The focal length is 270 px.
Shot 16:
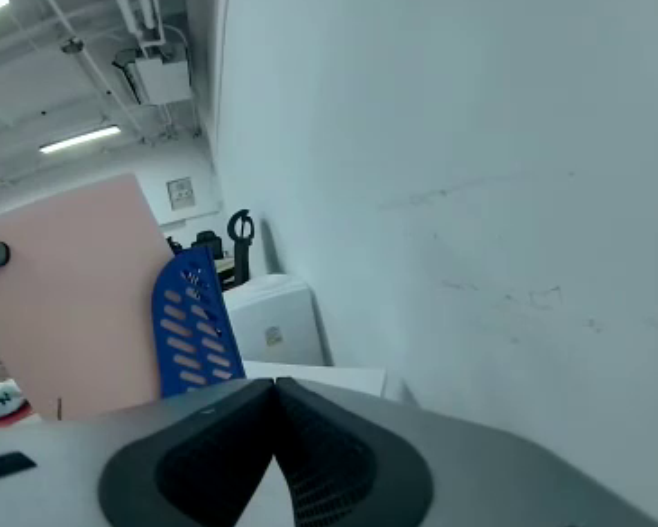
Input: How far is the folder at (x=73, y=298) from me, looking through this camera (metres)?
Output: 0.204
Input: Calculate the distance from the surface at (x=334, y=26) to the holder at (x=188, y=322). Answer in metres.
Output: 0.550
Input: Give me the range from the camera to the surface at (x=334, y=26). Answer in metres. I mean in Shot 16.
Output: 0.395
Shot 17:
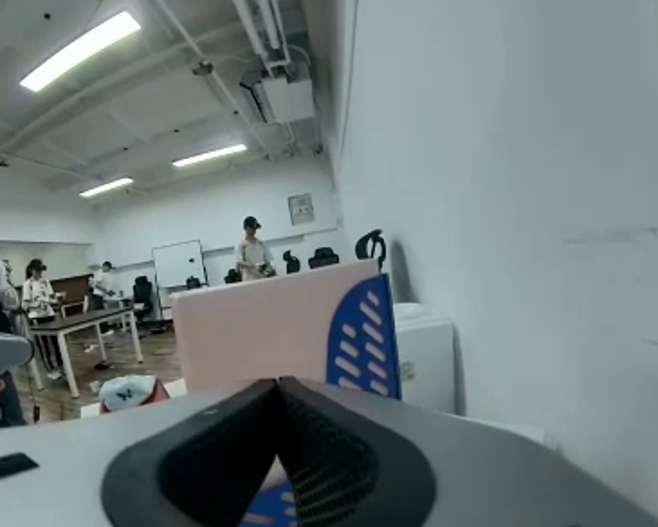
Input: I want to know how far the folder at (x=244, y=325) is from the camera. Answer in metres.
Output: 0.242
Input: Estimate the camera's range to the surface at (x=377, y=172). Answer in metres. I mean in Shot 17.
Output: 1.574
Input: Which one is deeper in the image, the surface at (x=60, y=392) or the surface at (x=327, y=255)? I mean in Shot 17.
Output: surface at (x=327, y=255)
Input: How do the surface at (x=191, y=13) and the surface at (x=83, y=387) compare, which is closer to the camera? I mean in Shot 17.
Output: surface at (x=191, y=13)
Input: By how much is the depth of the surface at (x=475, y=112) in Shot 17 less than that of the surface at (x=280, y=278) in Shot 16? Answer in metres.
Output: 0.526
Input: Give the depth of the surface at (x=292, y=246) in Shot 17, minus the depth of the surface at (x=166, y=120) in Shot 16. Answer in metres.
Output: 1.600
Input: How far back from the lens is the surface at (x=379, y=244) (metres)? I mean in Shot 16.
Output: 0.504
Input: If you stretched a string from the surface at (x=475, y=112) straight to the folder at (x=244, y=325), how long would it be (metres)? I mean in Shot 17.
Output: 0.607
